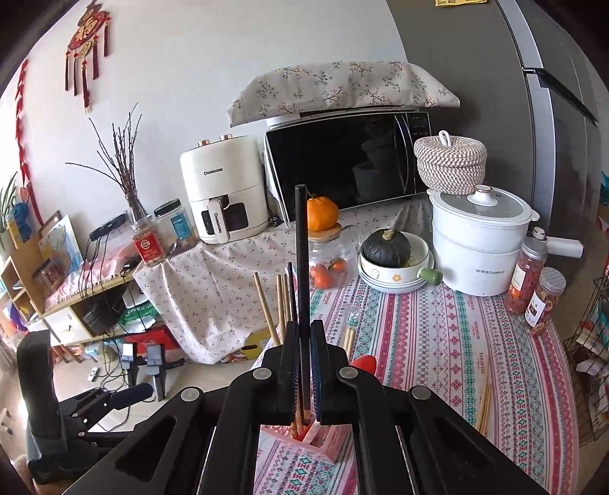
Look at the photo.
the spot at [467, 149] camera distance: 32.2 centimetres
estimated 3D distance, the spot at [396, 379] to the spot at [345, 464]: 15.0 centimetres
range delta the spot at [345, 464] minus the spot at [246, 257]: -44.3 centimetres
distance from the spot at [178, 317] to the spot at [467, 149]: 90.0 centimetres
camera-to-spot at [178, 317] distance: 68.5 centimetres
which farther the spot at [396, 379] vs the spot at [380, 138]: The spot at [380, 138]
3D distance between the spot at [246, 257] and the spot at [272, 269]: 8.4 centimetres
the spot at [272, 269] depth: 68.8 centimetres
